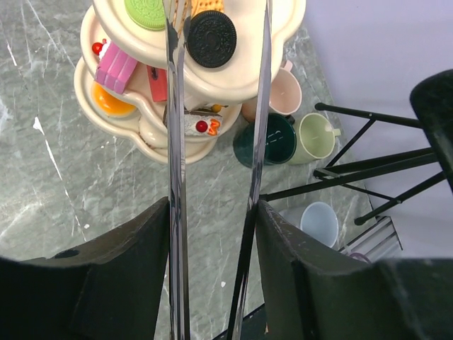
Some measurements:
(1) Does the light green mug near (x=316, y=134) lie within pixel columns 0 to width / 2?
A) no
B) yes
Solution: A
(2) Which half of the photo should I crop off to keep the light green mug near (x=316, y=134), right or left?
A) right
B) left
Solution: B
